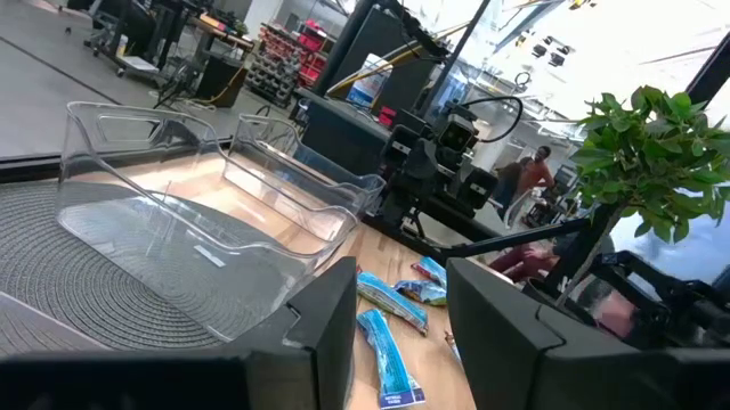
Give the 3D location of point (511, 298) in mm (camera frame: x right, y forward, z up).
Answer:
(30, 77, -19)

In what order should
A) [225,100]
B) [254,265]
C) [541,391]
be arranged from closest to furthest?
[541,391]
[254,265]
[225,100]

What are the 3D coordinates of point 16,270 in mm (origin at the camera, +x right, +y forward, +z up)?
(-221, 230, -39)

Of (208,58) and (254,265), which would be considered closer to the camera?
(254,265)

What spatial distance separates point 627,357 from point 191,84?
3238 mm

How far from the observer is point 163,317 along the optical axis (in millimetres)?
249

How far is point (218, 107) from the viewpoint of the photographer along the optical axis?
2936 mm

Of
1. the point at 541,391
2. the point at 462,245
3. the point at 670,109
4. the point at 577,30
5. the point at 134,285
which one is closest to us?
the point at 541,391

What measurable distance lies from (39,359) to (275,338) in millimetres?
31

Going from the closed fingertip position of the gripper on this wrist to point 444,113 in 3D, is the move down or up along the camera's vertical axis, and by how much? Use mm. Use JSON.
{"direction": "up", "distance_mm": 163}

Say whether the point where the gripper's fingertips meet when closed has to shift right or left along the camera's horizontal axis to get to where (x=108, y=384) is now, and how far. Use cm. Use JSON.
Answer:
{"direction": "left", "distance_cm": 3.5}

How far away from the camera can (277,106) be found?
3.220m

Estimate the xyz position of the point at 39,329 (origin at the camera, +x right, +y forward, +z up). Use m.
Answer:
(-0.186, 0.206, -0.069)

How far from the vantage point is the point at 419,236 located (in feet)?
2.081

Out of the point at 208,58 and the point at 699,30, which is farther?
the point at 208,58

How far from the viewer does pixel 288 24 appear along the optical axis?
306.2cm

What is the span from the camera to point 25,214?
0.275 metres

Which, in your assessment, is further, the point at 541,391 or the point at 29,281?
the point at 29,281

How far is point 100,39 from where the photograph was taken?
2829 mm

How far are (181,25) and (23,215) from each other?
3136 millimetres

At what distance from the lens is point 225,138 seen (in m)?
0.583

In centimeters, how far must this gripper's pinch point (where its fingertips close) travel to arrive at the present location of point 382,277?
34.6

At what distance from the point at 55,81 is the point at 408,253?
8.567 feet

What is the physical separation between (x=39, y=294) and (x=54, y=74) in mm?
2766

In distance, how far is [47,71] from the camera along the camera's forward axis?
7.242 feet

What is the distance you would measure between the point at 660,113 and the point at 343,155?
0.527m

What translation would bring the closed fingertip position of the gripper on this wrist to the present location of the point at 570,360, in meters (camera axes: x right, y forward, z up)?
(0.019, -0.057, -0.003)
